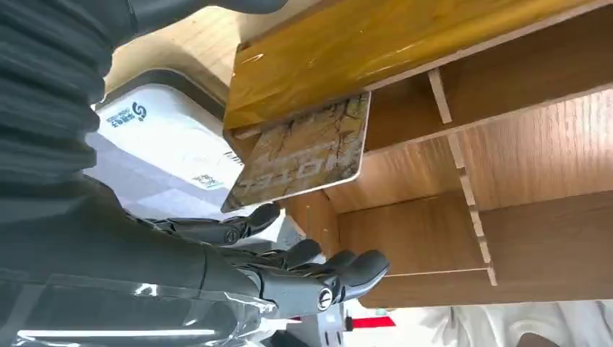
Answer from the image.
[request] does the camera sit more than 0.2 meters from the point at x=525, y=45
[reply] No
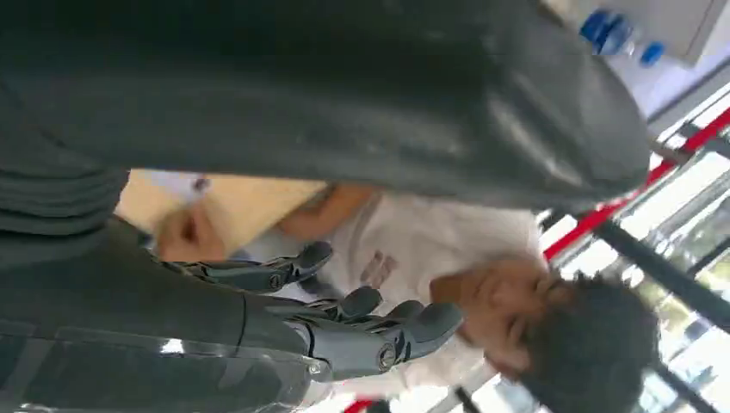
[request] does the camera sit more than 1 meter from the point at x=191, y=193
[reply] No
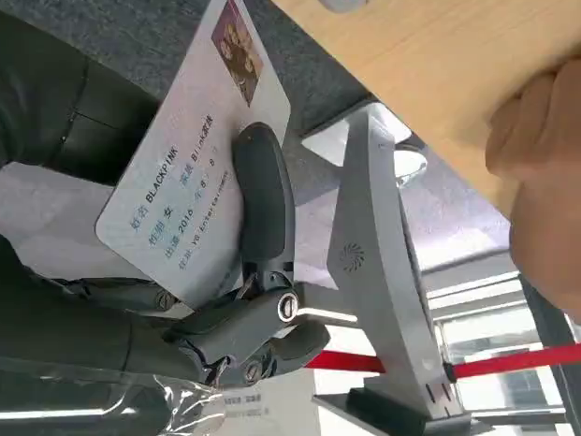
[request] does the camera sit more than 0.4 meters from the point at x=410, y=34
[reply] No
